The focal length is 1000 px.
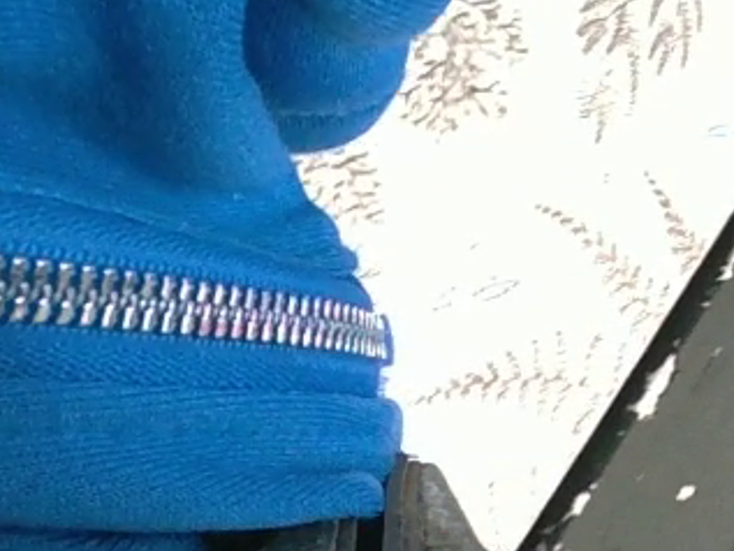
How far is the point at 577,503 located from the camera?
0.571 ft

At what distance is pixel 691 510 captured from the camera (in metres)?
0.188

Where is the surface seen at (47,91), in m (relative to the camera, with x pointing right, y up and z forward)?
(-0.034, 0.020, 0.110)

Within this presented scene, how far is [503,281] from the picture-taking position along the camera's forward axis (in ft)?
0.559

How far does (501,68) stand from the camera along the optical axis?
0.571 feet

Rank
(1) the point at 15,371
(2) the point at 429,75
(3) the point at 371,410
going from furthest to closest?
(2) the point at 429,75
(3) the point at 371,410
(1) the point at 15,371

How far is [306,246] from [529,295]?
0.202 feet

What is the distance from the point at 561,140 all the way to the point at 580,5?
2.6cm

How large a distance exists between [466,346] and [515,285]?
0.58 inches

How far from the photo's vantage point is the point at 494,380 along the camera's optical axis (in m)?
0.168

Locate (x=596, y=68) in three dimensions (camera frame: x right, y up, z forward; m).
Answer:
(0.042, 0.038, 0.185)

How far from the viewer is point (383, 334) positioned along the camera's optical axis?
0.128 metres

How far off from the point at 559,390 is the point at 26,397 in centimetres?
10.3

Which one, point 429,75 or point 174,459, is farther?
point 429,75

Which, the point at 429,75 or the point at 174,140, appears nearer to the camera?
the point at 174,140

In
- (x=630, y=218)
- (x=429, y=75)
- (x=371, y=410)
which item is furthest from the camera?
(x=630, y=218)

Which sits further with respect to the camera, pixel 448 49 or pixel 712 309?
pixel 712 309

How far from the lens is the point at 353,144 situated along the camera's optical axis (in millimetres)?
157

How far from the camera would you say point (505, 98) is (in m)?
0.174

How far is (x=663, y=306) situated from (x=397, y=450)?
8.6 centimetres

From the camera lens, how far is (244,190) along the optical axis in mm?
118

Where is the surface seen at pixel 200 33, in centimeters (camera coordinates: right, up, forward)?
(-1.8, 2.6, 11.2)

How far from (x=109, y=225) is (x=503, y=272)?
0.082m
